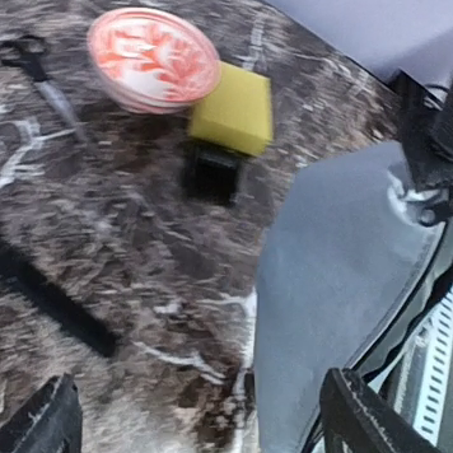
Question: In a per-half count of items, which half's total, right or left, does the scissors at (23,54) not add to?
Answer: right

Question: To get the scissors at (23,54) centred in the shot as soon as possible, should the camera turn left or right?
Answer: left

